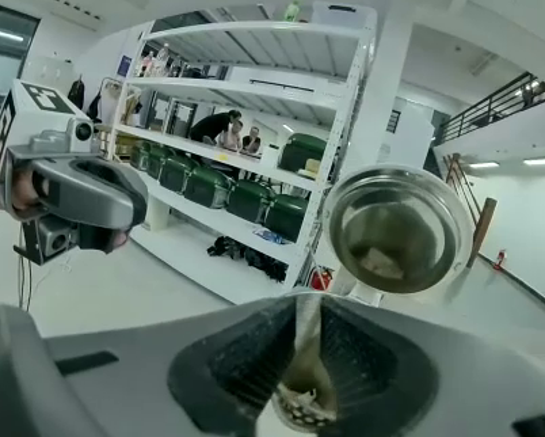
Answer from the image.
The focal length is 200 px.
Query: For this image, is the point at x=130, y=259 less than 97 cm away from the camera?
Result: no
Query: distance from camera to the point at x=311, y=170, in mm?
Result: It's roughly 1113 mm from the lens.
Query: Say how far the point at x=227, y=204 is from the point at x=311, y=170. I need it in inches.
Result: ~27.3 in
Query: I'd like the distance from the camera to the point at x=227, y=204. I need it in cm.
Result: Somewhere near 150.6 cm.
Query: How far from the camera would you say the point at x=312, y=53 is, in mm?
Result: The point at x=312, y=53 sits about 1107 mm away.
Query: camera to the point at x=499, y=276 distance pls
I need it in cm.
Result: Depth: 235.8 cm.
